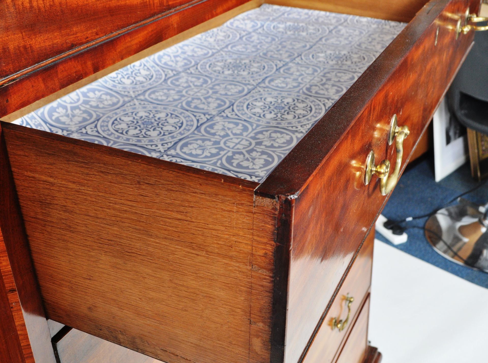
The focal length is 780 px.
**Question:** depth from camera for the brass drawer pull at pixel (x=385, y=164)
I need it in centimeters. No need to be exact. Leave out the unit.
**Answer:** 83

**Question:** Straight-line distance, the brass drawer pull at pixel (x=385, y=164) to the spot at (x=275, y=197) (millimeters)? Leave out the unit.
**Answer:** 183

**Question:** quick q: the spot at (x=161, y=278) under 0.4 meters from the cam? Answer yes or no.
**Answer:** no

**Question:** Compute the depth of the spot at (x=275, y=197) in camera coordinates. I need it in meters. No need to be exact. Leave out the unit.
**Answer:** 0.69

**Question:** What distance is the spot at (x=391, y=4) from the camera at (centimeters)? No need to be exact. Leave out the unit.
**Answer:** 113

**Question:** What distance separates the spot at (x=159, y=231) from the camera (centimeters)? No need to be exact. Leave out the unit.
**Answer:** 75

